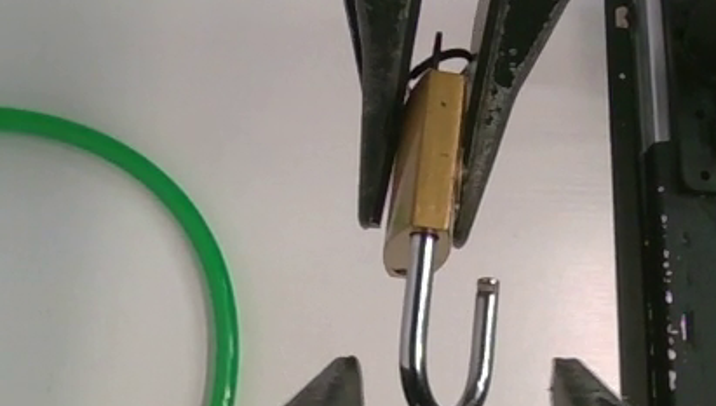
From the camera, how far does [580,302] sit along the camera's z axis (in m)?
0.416

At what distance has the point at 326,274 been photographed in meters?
0.418

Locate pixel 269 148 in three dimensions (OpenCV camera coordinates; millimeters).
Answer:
(-49, -29, 441)

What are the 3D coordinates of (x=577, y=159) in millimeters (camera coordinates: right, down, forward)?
(133, -27, 444)

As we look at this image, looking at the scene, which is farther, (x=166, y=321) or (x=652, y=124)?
(x=652, y=124)

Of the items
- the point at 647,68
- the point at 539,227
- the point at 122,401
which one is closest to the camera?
the point at 122,401

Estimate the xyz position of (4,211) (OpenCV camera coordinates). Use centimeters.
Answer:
(-18.4, 0.6, 42.4)

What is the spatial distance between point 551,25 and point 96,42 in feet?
1.213

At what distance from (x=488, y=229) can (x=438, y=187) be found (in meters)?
0.299

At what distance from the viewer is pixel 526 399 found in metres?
0.397

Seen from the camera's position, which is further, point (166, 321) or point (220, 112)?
point (220, 112)

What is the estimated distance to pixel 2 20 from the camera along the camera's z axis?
461 mm

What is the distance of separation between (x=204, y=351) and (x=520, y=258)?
18.0 cm

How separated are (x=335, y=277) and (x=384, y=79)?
27.7cm

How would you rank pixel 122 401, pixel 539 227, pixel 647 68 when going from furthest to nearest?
pixel 647 68, pixel 539 227, pixel 122 401

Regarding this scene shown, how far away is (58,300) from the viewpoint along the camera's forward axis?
1.344ft

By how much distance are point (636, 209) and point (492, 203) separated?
92mm

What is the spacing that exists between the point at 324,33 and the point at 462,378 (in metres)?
0.220

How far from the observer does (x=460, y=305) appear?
1.357 feet

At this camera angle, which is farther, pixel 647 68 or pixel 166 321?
pixel 647 68

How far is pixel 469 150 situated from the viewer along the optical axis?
154 mm

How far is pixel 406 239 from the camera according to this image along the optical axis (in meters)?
0.142

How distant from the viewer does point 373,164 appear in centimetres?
15.9
